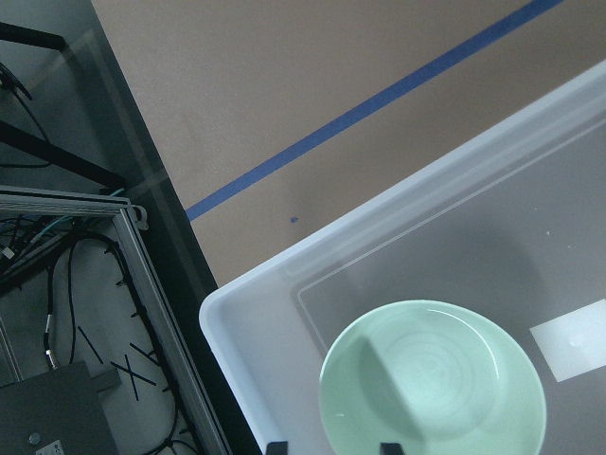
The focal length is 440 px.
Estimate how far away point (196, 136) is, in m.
0.34
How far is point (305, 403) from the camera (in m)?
0.31
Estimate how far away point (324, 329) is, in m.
0.31
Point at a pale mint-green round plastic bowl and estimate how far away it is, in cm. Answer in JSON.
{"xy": [432, 379], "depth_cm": 27.8}
